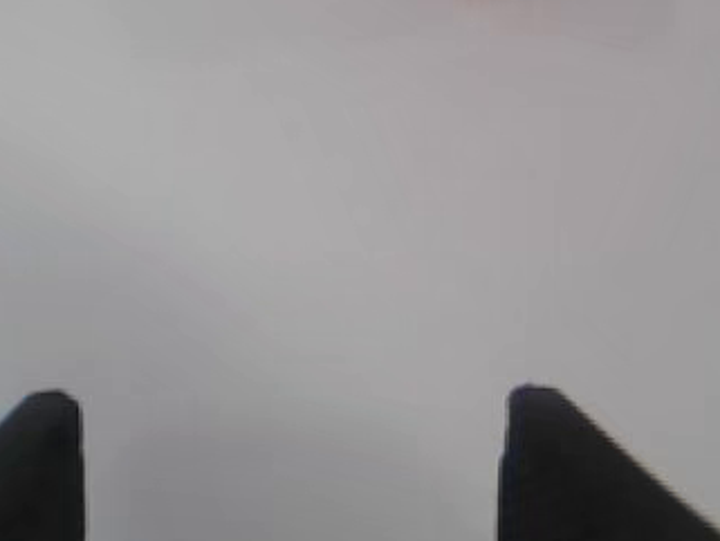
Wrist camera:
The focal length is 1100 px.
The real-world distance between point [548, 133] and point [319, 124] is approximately 0.065 meters.
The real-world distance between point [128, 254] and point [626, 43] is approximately 0.151 meters.
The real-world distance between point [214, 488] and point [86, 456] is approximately 0.034 meters.
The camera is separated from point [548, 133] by 0.311 meters.
